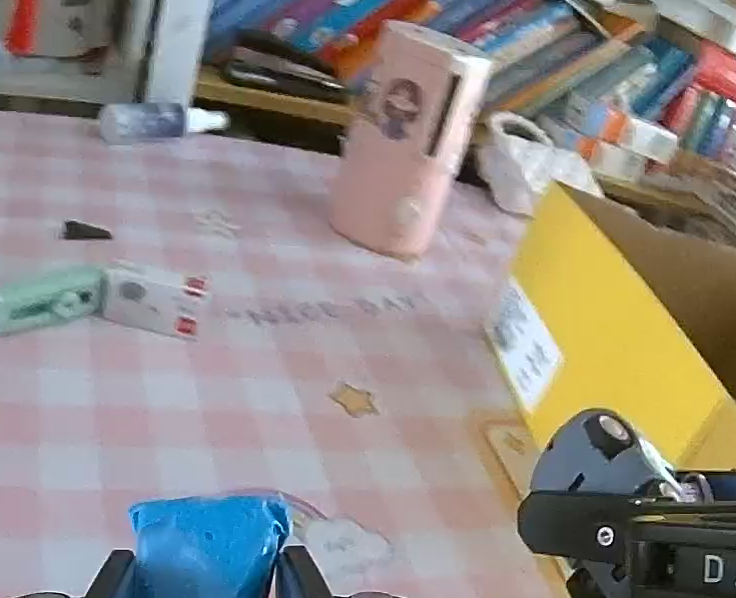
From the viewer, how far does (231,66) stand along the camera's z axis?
2.277 feet

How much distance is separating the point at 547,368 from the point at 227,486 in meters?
0.21

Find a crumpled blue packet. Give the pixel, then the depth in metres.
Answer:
(203, 587), 0.126 metres

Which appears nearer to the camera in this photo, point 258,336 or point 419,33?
point 258,336

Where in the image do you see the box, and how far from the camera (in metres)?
[614, 357], 0.374 metres

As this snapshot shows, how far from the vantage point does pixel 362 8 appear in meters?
0.74

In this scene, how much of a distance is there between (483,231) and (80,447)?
460 millimetres

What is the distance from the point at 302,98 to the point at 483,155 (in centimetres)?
19.6

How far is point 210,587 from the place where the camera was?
0.13m

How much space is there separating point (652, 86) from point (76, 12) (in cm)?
70.1

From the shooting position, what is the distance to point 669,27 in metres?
0.96

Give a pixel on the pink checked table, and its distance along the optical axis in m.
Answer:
(33, 437), 0.300 m

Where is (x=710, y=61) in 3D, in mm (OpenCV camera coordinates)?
(488, -335, 933)

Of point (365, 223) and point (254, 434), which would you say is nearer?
point (254, 434)

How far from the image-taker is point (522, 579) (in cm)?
33.2

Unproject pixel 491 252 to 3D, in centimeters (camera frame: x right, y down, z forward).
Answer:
(10.8, -4.1, 64.7)

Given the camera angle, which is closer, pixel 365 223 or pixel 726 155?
pixel 365 223

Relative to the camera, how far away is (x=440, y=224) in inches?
26.06

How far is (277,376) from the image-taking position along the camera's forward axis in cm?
39.9

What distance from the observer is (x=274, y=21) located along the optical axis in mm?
724
